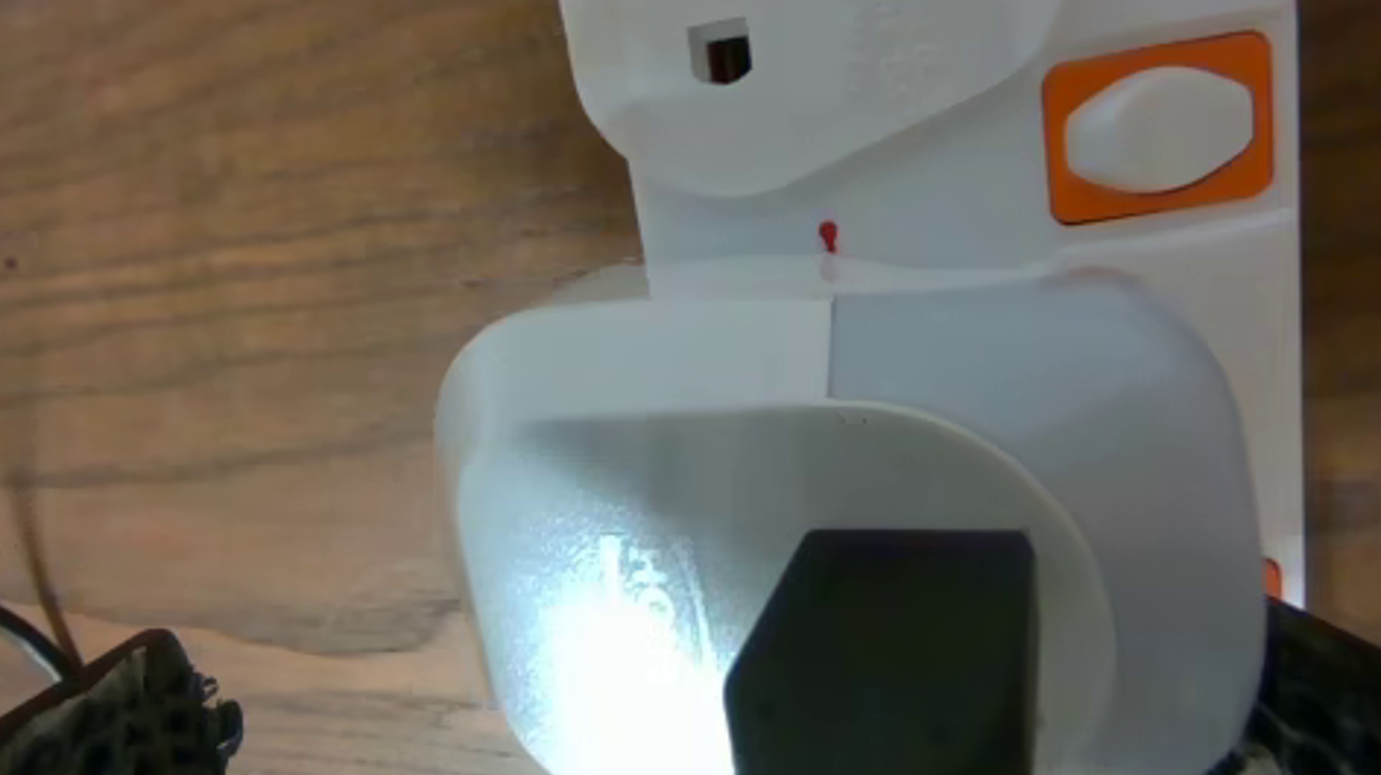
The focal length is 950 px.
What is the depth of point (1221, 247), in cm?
9.3
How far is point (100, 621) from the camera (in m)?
0.194
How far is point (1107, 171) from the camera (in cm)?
9.2
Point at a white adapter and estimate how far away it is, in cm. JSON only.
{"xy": [928, 16], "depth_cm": 9.1}
